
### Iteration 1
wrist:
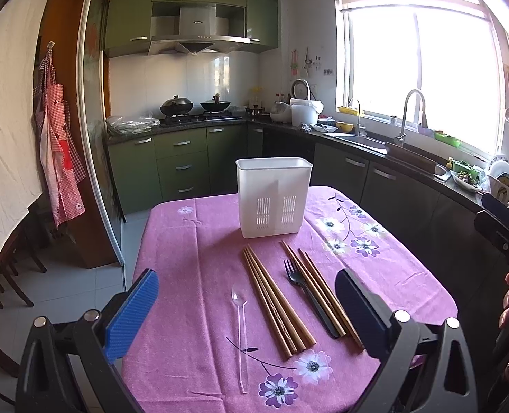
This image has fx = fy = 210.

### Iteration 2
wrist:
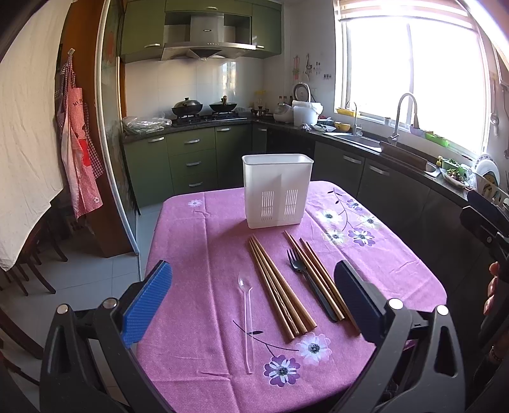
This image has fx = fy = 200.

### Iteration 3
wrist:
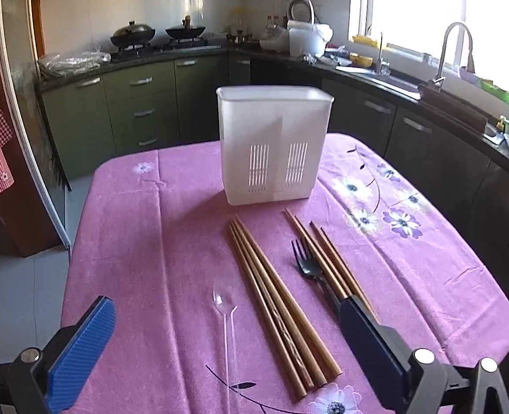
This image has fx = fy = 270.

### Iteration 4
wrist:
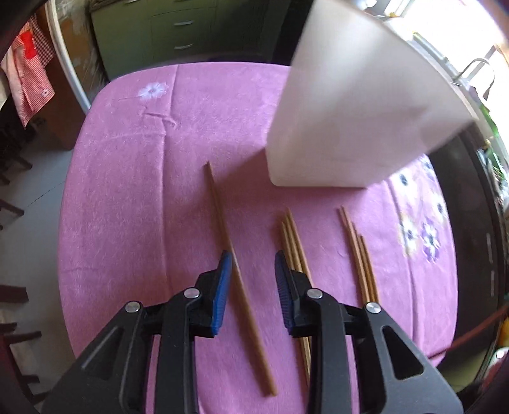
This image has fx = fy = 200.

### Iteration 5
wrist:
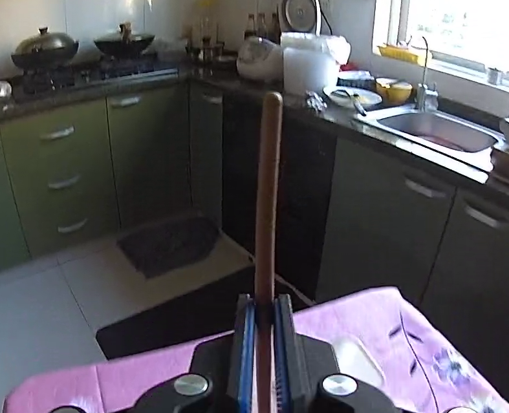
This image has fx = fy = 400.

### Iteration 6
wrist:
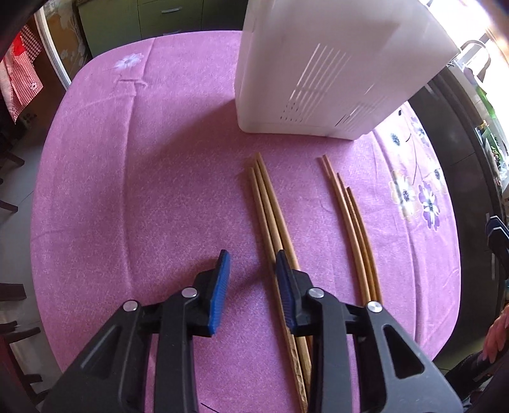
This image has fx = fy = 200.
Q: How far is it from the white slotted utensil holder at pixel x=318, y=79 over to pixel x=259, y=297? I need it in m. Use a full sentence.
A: The white slotted utensil holder at pixel x=318, y=79 and pixel x=259, y=297 sit about 0.149 m from each other.
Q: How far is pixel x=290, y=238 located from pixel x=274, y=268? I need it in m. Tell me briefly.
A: Pixel x=290, y=238 and pixel x=274, y=268 are 0.025 m apart.
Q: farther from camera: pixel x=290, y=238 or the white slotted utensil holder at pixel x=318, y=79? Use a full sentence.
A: From the camera's viewpoint, the farther of pixel x=290, y=238 and the white slotted utensil holder at pixel x=318, y=79 is pixel x=290, y=238.
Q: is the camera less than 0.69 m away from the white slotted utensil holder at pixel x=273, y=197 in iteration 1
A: Yep
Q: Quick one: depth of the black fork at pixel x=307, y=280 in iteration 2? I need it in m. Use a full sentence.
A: Seen from the camera, the black fork at pixel x=307, y=280 in iteration 2 lies at a depth of 0.316 m.
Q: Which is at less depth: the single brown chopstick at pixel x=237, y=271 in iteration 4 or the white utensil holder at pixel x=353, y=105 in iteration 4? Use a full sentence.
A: Of the single brown chopstick at pixel x=237, y=271 in iteration 4 and the white utensil holder at pixel x=353, y=105 in iteration 4, the shallower in depth is the white utensil holder.
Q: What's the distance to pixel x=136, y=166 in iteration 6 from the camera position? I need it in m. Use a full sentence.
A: From the lens, pixel x=136, y=166 in iteration 6 is about 0.132 m away.
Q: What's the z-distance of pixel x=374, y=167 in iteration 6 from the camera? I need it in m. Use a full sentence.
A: Pixel x=374, y=167 in iteration 6 appears at a camera distance of 0.178 m.
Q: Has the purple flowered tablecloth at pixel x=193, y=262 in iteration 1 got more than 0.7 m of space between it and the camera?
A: Nope
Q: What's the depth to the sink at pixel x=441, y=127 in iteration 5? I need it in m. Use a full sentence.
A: From the lens, the sink at pixel x=441, y=127 in iteration 5 is about 1.244 m away.
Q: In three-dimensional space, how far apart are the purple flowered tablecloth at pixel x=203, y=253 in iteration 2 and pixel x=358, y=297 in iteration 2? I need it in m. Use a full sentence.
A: The direct distance between the purple flowered tablecloth at pixel x=203, y=253 in iteration 2 and pixel x=358, y=297 in iteration 2 works out to 0.335 m.
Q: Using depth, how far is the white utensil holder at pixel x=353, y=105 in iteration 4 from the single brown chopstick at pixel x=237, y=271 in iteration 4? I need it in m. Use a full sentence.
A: The 3D distance between the white utensil holder at pixel x=353, y=105 in iteration 4 and the single brown chopstick at pixel x=237, y=271 in iteration 4 comes to 0.139 m.
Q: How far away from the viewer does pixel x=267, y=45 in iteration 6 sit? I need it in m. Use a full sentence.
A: The distance from the camera to pixel x=267, y=45 in iteration 6 is 0.073 m.
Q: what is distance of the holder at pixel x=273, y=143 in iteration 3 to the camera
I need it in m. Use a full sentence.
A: The camera sees the holder at pixel x=273, y=143 in iteration 3 at a depth of 0.334 m.
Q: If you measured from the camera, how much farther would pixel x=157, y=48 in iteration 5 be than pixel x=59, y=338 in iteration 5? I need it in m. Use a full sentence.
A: How much farther pixel x=157, y=48 in iteration 5 is than pixel x=59, y=338 in iteration 5 from the camera: 0.735 m.
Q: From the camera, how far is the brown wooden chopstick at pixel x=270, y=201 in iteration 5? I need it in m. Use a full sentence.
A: From where the picture was taken, the brown wooden chopstick at pixel x=270, y=201 in iteration 5 is about 0.134 m away.
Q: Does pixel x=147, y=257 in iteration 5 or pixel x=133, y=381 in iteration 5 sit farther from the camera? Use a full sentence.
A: Between pixel x=147, y=257 in iteration 5 and pixel x=133, y=381 in iteration 5, the object deeper in the scene is pixel x=147, y=257 in iteration 5.
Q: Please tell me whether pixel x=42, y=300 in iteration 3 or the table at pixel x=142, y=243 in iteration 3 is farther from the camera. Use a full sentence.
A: Checking pixel x=42, y=300 in iteration 3 against the table at pixel x=142, y=243 in iteration 3, the farther from the camera turns out to be pixel x=42, y=300 in iteration 3.
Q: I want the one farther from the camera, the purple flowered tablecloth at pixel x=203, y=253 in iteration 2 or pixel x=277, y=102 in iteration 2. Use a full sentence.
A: Between the purple flowered tablecloth at pixel x=203, y=253 in iteration 2 and pixel x=277, y=102 in iteration 2, the one lying at greater depth is pixel x=277, y=102 in iteration 2.
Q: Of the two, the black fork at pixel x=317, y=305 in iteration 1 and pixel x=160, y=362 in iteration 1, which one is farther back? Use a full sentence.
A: Given the black fork at pixel x=317, y=305 in iteration 1 and pixel x=160, y=362 in iteration 1, the farther one from the lens is the black fork at pixel x=317, y=305 in iteration 1.
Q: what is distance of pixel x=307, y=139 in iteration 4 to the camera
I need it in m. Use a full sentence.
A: Pixel x=307, y=139 in iteration 4 lies at roughly 0.109 m from the camera.
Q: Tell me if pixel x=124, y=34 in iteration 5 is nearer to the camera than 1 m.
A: Nope
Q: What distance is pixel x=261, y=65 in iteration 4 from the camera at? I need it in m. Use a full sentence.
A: The distance from the camera to pixel x=261, y=65 in iteration 4 is 0.248 m.
